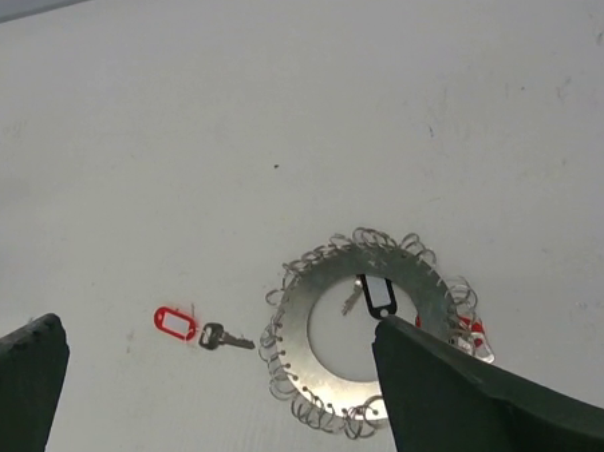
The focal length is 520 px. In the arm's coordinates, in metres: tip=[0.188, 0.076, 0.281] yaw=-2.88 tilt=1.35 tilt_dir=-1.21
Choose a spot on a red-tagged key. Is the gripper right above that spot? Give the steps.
Red-tagged key: at (172, 321)
Spot straight below the gripper: (374, 434)
Gap right in the image ~ -0.168 m
Gap up in the image ~ 0.109 m
Image right, in the arm's axes = (cos(yaw), sin(yaw)) = (cos(-2.88), sin(-2.88)) = (-0.966, -0.259)
Image up, in the arm's axes = (-sin(yaw), cos(yaw)) = (0.259, -0.966)
Move = gap right * image right + gap up * image up = -0.168 * (-0.966, -0.259) + 0.109 * (0.259, -0.966) = (0.191, -0.062) m
Target = tip + move = (0.188, 0.076) + (0.191, -0.062) = (0.379, 0.014) m
Length of the move = sqrt(0.191**2 + (-0.062)**2) = 0.201 m
Lined up (within 0.02 m)? 0.201 >= 0.02, so no
